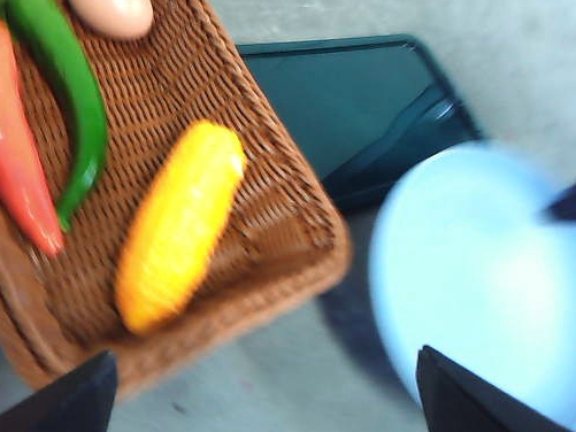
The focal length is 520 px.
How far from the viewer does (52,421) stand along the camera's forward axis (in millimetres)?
90

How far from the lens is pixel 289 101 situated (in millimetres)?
450

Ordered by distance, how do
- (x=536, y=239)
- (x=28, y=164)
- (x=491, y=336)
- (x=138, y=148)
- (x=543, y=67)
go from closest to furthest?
(x=28, y=164), (x=138, y=148), (x=491, y=336), (x=536, y=239), (x=543, y=67)

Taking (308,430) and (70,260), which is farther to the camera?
(308,430)

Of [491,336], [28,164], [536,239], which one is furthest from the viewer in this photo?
[536,239]

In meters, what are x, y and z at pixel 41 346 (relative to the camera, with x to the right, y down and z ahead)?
(-0.104, 0.055, 0.217)

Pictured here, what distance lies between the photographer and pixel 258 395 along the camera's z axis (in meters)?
0.318

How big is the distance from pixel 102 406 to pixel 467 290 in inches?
13.12

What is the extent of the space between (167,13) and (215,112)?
0.083m

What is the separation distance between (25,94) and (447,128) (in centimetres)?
38.1

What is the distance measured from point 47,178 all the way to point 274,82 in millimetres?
215

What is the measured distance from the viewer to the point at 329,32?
1.719 ft

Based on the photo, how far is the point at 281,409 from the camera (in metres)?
0.321

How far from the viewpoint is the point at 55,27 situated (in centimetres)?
32.4

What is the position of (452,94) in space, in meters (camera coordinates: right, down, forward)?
(0.170, -0.126, 0.557)

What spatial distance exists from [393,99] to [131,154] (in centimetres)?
27.7

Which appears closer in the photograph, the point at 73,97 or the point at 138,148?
the point at 73,97

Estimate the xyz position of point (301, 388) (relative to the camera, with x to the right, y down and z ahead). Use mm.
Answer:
(9, 112, 333)

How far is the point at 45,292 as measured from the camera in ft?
0.914

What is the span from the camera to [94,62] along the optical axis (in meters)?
0.366

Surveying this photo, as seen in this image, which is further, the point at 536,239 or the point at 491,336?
the point at 536,239

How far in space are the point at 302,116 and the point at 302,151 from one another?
1.46 inches

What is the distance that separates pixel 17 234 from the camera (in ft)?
0.909
